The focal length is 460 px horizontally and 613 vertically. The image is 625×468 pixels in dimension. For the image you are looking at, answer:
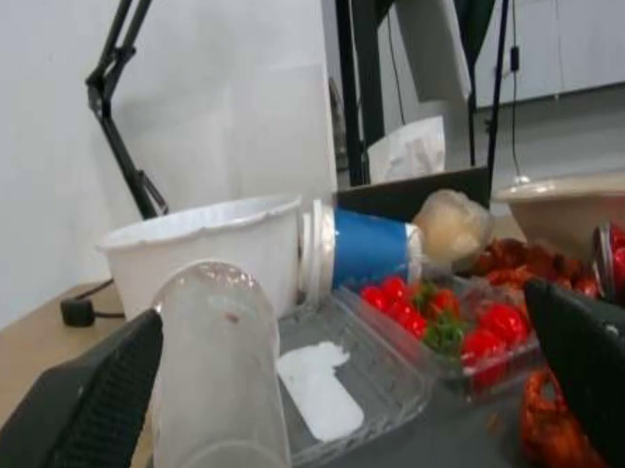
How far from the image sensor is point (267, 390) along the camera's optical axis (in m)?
0.21

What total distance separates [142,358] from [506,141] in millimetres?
3144

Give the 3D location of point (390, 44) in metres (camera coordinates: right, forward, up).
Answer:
(0.437, 2.578, 0.782)

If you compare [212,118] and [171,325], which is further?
[212,118]

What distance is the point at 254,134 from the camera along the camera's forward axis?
2.517ft

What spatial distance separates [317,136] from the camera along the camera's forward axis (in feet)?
2.49

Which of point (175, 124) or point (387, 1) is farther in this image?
point (387, 1)

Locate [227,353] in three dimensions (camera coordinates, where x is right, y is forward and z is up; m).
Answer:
(-0.041, 0.219, -0.044)

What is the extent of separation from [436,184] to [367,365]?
410 mm

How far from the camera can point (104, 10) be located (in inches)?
30.67

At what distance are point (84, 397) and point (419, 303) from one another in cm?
32.2

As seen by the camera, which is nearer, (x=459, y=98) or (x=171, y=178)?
(x=171, y=178)

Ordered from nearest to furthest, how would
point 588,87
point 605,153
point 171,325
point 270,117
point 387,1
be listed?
point 171,325
point 270,117
point 387,1
point 588,87
point 605,153

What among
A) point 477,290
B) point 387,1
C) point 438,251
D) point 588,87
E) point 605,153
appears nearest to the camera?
point 477,290

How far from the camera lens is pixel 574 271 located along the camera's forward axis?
15.85 inches

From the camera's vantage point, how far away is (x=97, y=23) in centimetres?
78.2

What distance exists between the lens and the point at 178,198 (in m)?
0.81

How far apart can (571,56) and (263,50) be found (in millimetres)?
2362

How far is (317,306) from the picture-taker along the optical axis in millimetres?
460

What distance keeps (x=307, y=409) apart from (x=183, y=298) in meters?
0.10

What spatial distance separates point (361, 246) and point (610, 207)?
222mm

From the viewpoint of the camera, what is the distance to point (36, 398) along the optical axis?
0.08m

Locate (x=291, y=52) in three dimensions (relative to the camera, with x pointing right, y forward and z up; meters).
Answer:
(-0.033, 0.777, 0.226)
